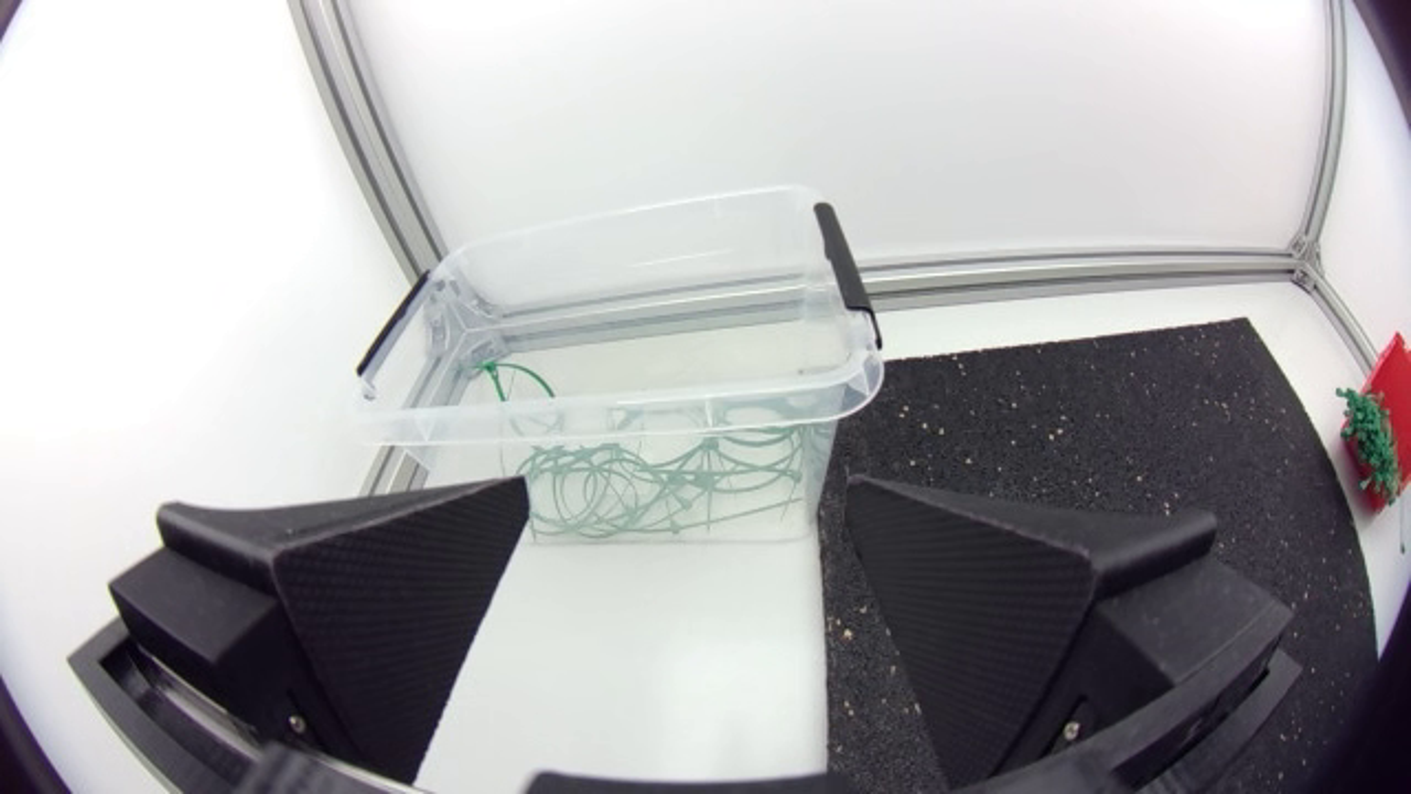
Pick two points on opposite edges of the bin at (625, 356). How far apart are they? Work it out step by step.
Actual size: about 22.6 cm
Edge pixels: (596, 217), (639, 538)
Apparent size = sqrt((639 - 596)^2 + (538 - 217)^2) = 324 px
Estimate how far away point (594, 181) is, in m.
0.454
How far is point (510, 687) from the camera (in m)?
0.270
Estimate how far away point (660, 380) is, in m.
0.458
